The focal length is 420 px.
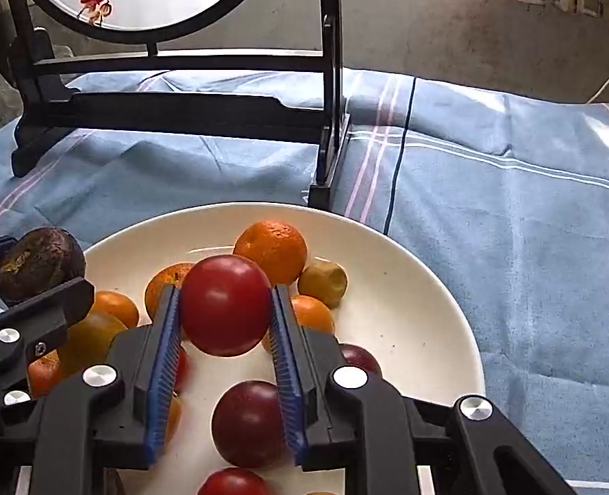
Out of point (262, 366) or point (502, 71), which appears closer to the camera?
point (262, 366)

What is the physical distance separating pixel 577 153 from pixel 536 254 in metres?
0.194

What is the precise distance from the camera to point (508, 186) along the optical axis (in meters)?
0.356

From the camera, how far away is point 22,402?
7.1 centimetres

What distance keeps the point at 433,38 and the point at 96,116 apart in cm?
80.5

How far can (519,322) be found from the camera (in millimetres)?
250

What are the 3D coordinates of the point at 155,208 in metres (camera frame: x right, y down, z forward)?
(-0.127, -0.033, 0.344)

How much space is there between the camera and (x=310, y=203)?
1.087 feet

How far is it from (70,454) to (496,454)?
72 millimetres

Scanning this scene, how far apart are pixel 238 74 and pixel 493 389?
1.601 ft

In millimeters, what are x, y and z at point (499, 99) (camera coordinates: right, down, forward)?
(259, -177, 481)

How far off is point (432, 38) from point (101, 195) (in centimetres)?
85.2

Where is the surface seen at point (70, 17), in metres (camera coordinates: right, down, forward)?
(-0.217, -0.217, 0.312)

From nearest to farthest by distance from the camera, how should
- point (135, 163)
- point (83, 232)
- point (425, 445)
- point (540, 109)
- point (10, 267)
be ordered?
point (425, 445) → point (10, 267) → point (83, 232) → point (135, 163) → point (540, 109)

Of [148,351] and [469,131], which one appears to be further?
[469,131]

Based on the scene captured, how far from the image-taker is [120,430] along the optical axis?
0.067 m

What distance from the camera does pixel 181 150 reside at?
40.7cm

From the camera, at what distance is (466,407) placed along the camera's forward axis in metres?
0.076

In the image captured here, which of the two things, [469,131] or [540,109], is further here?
[540,109]

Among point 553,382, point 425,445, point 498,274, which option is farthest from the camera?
point 498,274

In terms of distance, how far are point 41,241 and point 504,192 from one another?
0.355m

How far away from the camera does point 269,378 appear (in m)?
0.222

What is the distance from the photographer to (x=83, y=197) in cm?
34.1
